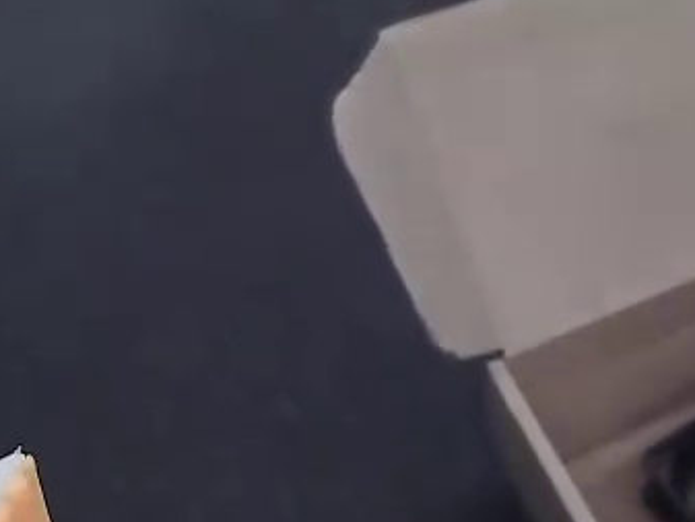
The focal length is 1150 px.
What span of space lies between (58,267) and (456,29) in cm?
28.8

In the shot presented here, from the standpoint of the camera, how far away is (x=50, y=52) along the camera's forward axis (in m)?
0.74

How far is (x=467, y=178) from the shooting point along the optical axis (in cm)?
40.3

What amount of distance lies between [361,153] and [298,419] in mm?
205

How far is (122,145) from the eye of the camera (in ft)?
2.15

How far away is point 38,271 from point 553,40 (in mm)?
323

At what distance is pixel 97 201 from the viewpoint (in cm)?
62.7

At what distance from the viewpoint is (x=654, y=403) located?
0.45 metres

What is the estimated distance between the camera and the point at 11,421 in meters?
0.54

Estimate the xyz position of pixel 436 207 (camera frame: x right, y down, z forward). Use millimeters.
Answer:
(30, -18, 384)

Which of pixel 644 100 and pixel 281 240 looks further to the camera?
pixel 281 240

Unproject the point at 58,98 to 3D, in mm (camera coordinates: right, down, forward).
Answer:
(-189, -105, 702)

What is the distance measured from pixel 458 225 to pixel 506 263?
0.02m

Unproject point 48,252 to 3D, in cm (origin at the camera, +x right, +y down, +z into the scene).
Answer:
(-16.7, -0.6, 60.8)

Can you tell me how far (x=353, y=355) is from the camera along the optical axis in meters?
0.52

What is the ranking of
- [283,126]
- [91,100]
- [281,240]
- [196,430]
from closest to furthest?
1. [196,430]
2. [281,240]
3. [283,126]
4. [91,100]

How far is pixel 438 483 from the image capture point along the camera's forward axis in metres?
0.47

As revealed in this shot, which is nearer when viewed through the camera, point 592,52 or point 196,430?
point 592,52

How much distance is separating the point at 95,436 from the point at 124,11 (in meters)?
0.35

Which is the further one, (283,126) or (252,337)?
(283,126)

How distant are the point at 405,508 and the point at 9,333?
241mm

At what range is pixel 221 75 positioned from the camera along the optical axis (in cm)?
68.2

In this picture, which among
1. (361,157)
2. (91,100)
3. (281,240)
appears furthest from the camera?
(91,100)
